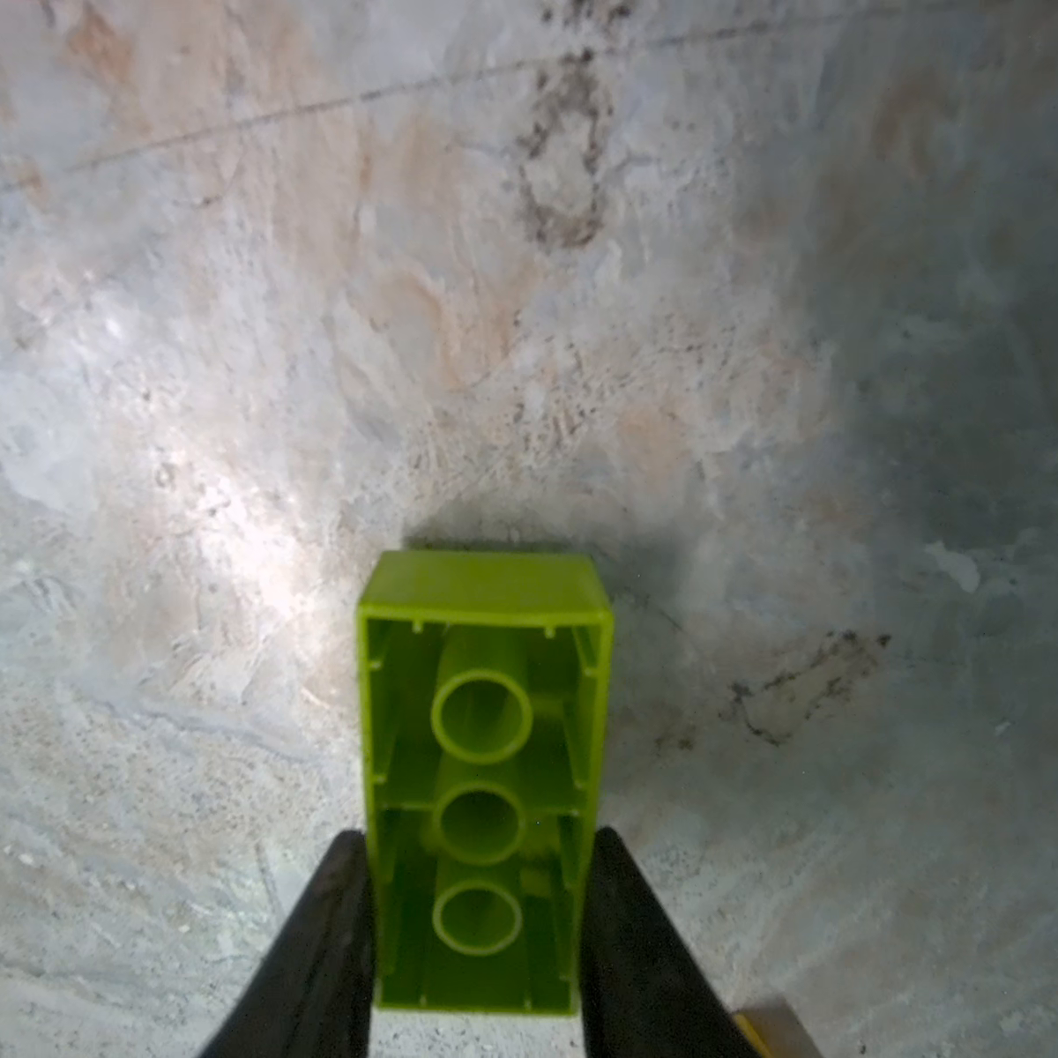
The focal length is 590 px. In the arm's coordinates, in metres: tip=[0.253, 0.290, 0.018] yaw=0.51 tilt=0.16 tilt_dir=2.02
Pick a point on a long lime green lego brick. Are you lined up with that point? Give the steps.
Long lime green lego brick: at (482, 733)
Spot straight below the gripper: (469, 861)
Error right in the picture: about 0.001 m
Error up in the picture: about 0.026 m
Picture right, in the arm's axes = (cos(yaw), sin(yaw)) = (cos(0.51), sin(0.51)) = (0.873, 0.488)
Picture up, in the arm's axes = (-sin(yaw), cos(yaw)) = (-0.488, 0.873)
Move = error right * picture right + error up * picture up = 0.001 * (0.873, 0.488) + 0.026 * (-0.488, 0.873) = (-0.012, 0.023) m
Target = tip + move = (0.253, 0.290) + (-0.012, 0.023) = (0.241, 0.313) m
Distance to move = sqrt((-0.012)^2 + 0.023^2) = 0.026 m
Lined up (within 0.02 m)? 0.026 >= 0.02, so no
